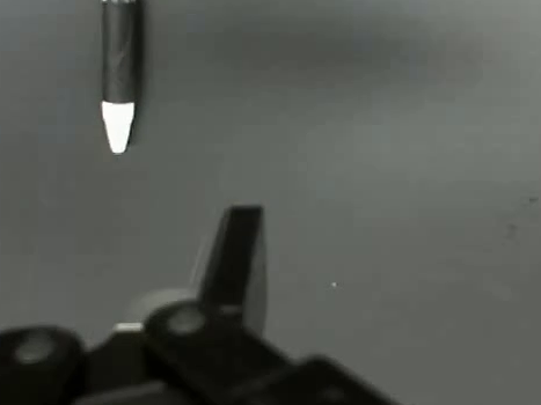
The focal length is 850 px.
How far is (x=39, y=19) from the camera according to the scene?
293 mm

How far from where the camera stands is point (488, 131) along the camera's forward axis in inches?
12.26

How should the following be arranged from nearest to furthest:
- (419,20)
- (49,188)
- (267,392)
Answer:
1. (267,392)
2. (419,20)
3. (49,188)

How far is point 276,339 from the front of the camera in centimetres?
35.0

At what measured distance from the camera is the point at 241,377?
0.333 feet

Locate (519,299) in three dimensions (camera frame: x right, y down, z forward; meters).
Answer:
(0.102, 0.039, 0.343)

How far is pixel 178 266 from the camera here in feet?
1.10

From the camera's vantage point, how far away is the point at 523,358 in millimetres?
355

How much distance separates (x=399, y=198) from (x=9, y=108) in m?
0.14

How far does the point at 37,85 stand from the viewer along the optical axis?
11.92 inches

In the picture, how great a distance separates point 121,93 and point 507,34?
0.14m

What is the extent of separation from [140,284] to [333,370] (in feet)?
0.81

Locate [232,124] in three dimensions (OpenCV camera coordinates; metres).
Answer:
(-0.014, -0.029, 0.310)

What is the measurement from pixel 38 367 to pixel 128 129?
0.20 metres

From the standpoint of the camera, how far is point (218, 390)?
102mm

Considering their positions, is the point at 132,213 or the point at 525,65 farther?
the point at 132,213

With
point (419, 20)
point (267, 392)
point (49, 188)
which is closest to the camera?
point (267, 392)

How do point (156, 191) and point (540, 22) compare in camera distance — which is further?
point (156, 191)

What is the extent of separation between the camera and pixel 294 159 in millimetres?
315

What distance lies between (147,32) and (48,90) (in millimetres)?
41

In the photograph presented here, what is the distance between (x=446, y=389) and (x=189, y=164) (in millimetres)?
147

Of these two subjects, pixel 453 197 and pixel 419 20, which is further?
pixel 453 197

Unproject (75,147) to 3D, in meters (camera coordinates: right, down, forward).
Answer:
(-0.070, -0.020, 0.313)
